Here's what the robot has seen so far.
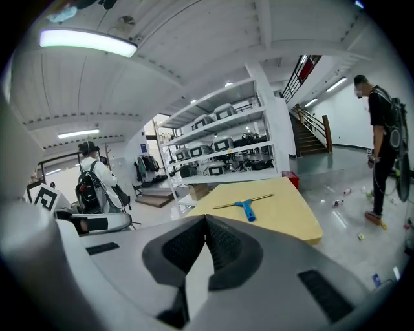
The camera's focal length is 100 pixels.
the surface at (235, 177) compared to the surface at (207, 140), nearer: the surface at (235, 177)
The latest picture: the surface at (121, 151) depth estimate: 12 feet
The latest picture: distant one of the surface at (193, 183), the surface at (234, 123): the surface at (193, 183)
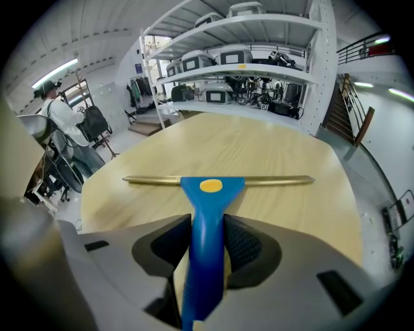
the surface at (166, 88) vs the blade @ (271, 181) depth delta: 13 feet
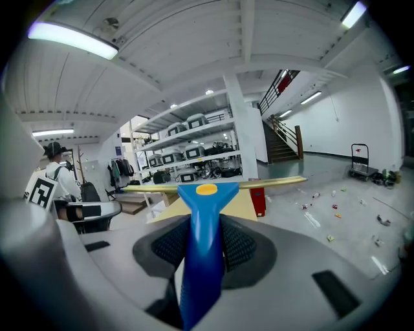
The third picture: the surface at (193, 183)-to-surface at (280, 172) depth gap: 3 feet
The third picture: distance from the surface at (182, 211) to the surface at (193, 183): 3 feet
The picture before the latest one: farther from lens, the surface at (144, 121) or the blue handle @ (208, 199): the surface at (144, 121)
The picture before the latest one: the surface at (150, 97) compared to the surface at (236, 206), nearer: the surface at (236, 206)
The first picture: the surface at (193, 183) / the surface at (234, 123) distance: 4 feet
